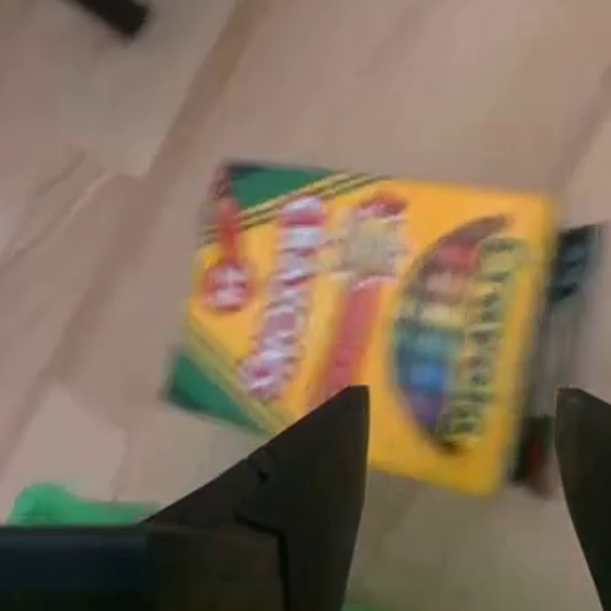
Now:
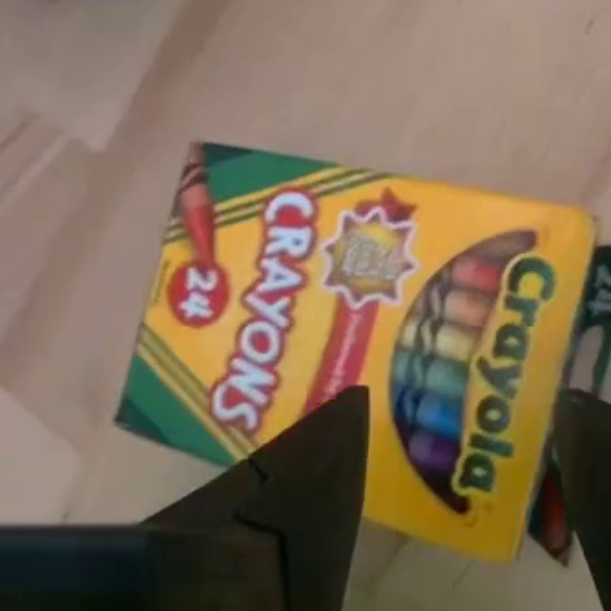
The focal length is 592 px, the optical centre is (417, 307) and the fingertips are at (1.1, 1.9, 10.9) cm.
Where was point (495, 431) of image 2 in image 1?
[480, 385]
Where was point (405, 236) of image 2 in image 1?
[399, 226]
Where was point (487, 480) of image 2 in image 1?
[474, 426]
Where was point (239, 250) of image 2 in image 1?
[262, 248]
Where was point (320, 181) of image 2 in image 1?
[328, 186]
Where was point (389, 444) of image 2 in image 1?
[389, 403]
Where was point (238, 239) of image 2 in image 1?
[260, 239]
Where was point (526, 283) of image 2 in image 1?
[497, 259]
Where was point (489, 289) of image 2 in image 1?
[468, 266]
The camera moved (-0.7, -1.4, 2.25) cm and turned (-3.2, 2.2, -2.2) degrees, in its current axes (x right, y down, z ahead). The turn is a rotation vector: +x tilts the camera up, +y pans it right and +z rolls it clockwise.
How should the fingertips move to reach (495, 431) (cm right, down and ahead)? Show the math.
In image 1: (480, 385)
Lens distortion: small
With the camera's turn undone = (480, 385) rotated by (3.2, -2.2, 2.2) degrees = (454, 353)
Disparity in y = 353 - 431 = -78 px
Pixels from centre = 353 - 307 = 46 px
Depth = (focal length × move down - pixels from centre × move ahead) / disparity = (592 × (-1.4) - 46 × 2.25) / (-78) = (-828.8 - 103.5) / (-78) = -932.3 / (-78) = 12.0 cm
Right of the camera = (x - centre x) × depth / focal length = (495 - 417) × 12.0 / 592 = 1.6 cm
Down from the camera = (y - centre y) × depth / focal length = (431 - 307) × 12.0 / 592 = 2.5 cm
From the fingertips = (right, down, depth) - fingertips = (1.6, 2.5, 12.0) - (1.1, 1.9, 10.9) = (0.5, 0.6, 1.1) cm
Would the fingertips close on that exact spot? maybe
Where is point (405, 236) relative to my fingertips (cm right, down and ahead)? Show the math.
In image 1: (399, 226)
Lens distortion: small
With the camera's turn undone = (399, 226) rotated by (3.2, -2.2, 2.2) degrees = (380, 191)
Disparity in y = 191 - 236 = -45 px
Pixels from centre = 191 - 307 = -116 px
Depth = (focal length × move down - pixels from centre × move ahead) / disparity = (592 × (-1.4) - (-116) × 2.25) / (-45) = (-828.8 - (-261)) / (-45) = -567.8 / (-45) = 12.6 cm
Right of the camera = (x - centre x) × depth / focal length = (405 - 417) × 12.6 / 592 = -0.3 cm
Down from the camera = (y - centre y) × depth / focal length = (236 - 307) × 12.6 / 592 = -1.5 cm
From the fingertips = (right, down, depth) - fingertips = (-0.3, -1.5, 12.6) - (1.1, 1.9, 10.9) = (-1.4, -3.4, 1.7) cm
Would the fingertips close on that exact spot? no
